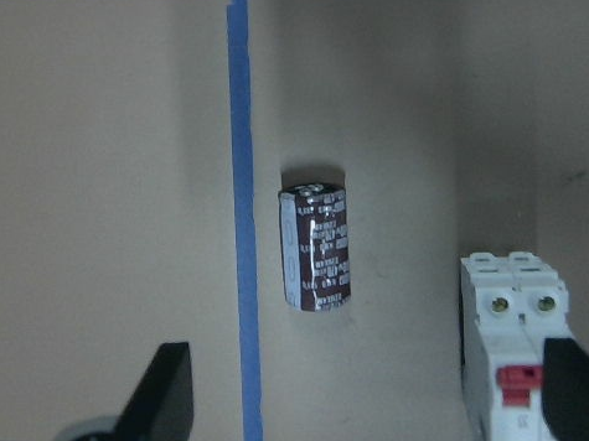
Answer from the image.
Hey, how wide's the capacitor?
Looks like 29 mm.
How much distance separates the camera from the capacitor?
Roughly 243 mm.
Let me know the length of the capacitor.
Best guess, 55 mm.
